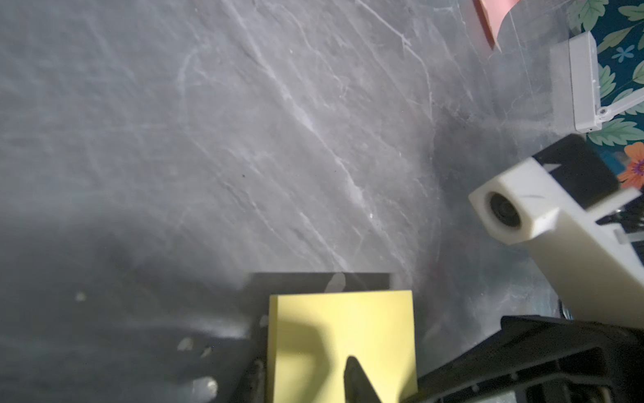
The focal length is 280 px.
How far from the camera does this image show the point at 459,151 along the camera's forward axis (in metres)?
0.196

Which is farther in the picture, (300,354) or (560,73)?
(560,73)

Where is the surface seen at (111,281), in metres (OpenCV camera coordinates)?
(-0.055, 0.020, 0.068)

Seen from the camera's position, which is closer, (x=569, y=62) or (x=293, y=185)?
(x=293, y=185)

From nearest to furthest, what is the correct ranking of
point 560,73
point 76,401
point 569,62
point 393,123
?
1. point 76,401
2. point 393,123
3. point 560,73
4. point 569,62

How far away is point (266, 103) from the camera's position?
4.01 inches

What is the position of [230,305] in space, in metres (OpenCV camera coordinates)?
(-0.030, 0.032, 0.087)

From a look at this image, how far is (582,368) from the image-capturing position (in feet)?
0.338

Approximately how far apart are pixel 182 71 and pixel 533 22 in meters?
0.414

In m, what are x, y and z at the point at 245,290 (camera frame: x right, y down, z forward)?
(-0.026, 0.028, 0.091)

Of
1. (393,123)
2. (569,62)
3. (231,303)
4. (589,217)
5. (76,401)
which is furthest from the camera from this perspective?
(569,62)

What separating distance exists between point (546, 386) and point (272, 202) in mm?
127

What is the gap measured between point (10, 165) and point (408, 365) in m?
0.142

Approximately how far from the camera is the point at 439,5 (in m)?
0.193

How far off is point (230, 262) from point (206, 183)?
0.025 m

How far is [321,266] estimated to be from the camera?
0.112 metres

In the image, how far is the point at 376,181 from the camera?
0.138 metres

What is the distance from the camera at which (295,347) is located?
0.084 m

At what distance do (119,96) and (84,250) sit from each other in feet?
0.128

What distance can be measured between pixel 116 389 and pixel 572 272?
0.174 meters

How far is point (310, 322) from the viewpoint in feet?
0.291

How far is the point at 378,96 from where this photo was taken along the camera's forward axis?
14.4cm
